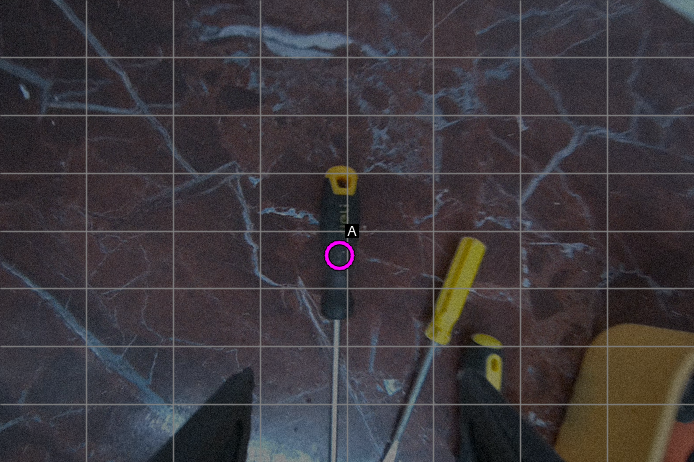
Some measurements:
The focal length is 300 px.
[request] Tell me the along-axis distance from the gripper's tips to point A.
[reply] 0.086 meters.
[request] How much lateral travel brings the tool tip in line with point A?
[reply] 0.009 meters to the left.
